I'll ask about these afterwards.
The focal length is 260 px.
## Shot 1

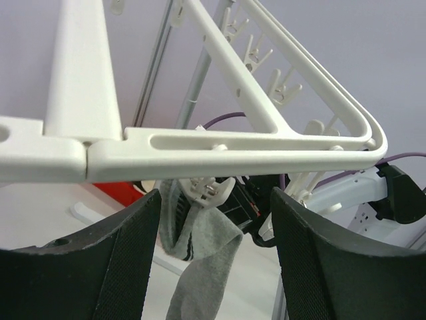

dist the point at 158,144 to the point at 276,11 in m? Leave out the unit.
0.797

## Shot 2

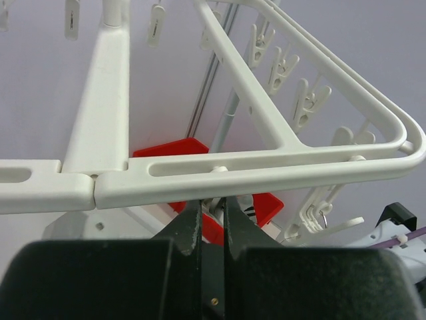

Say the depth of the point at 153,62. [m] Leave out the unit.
0.737

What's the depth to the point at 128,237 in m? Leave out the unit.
0.638

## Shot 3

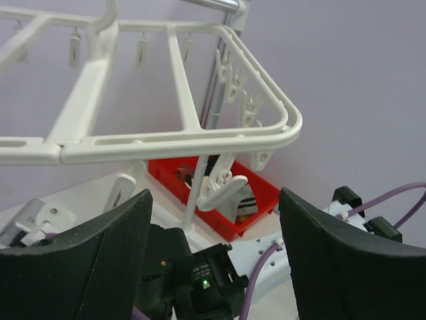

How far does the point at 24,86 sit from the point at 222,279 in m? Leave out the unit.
0.593

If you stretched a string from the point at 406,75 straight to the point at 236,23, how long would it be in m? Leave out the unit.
0.513

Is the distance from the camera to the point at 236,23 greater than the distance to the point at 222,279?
yes

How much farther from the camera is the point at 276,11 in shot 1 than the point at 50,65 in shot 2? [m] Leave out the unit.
0.223

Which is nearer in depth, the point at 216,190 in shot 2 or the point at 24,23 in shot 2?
point at 216,190 in shot 2

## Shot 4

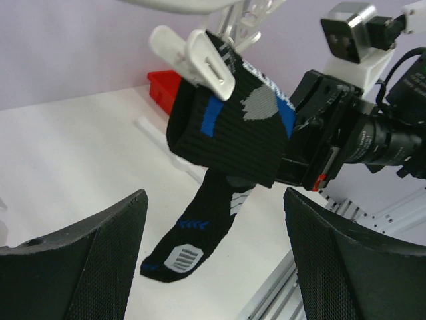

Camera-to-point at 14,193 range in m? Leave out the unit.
0.503

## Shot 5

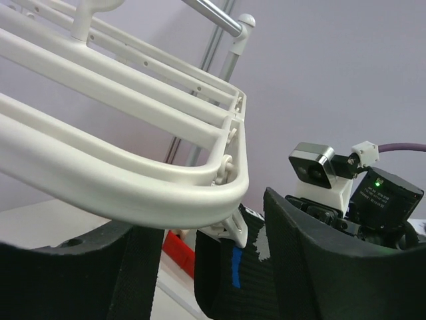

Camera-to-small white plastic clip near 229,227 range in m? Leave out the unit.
0.149

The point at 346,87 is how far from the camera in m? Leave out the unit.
0.754

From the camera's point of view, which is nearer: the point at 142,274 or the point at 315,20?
point at 142,274

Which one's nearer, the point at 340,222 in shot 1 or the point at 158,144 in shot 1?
point at 158,144 in shot 1

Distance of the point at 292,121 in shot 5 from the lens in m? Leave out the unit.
0.844

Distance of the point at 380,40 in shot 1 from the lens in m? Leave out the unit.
0.687

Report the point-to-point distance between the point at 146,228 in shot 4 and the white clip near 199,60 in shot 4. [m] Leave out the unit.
0.476

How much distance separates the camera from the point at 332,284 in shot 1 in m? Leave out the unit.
0.068

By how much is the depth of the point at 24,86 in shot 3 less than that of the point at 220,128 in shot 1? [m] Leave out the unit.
0.346

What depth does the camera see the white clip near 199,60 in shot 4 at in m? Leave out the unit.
0.143

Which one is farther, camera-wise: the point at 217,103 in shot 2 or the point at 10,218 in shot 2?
point at 217,103 in shot 2

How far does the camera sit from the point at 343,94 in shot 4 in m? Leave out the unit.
0.211

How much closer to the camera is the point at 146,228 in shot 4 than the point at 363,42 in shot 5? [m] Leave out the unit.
0.170

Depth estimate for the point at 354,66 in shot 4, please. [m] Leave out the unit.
0.221

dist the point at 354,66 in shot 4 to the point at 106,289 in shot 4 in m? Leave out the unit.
0.240

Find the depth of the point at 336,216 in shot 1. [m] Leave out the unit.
0.845

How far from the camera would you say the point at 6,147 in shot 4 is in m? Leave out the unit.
0.562

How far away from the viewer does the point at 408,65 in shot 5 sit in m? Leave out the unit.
0.679

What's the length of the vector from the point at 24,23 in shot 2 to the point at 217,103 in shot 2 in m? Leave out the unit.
0.631

